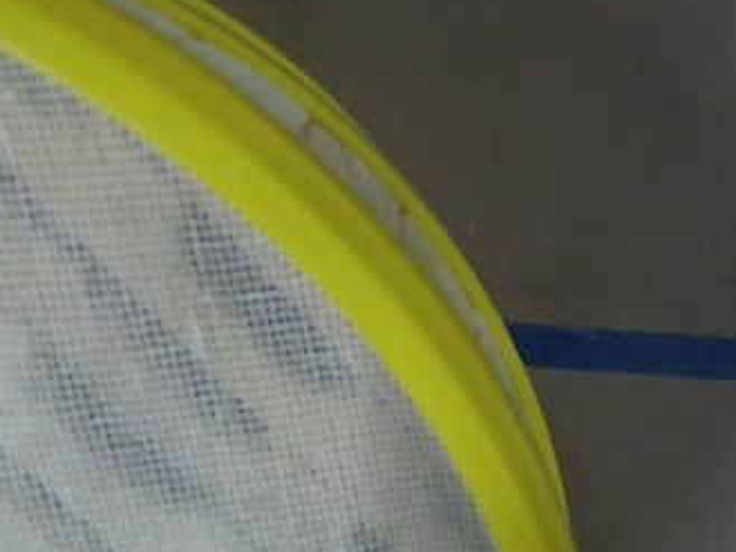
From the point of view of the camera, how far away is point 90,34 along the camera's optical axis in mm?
110

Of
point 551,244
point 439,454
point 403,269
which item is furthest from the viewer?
point 551,244

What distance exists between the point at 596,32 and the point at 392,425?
0.10 metres

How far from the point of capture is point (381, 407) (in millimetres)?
161

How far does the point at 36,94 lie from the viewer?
158 mm

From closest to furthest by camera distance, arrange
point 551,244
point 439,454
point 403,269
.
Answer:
point 403,269, point 439,454, point 551,244

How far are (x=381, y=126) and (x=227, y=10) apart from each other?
0.127ft

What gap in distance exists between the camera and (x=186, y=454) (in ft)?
0.57

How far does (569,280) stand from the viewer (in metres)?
0.23

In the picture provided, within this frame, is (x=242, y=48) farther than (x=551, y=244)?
No

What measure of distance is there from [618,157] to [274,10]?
78mm

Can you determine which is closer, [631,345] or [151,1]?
[151,1]

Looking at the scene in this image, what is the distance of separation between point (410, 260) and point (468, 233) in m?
0.11

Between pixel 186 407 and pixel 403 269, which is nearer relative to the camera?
pixel 403 269

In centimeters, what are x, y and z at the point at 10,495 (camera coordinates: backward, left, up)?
(-18.3, 6.1, -3.8)

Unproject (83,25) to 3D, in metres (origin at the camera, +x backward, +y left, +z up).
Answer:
(-0.110, 0.028, 0.025)

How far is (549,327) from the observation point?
0.23 meters

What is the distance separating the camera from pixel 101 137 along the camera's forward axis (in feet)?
0.53

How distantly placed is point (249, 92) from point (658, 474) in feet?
0.52

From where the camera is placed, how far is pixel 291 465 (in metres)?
0.17

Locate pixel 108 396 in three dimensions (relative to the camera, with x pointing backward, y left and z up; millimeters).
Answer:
(-175, 42, -20)

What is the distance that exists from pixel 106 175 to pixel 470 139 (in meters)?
0.09

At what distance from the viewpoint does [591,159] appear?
0.22 m
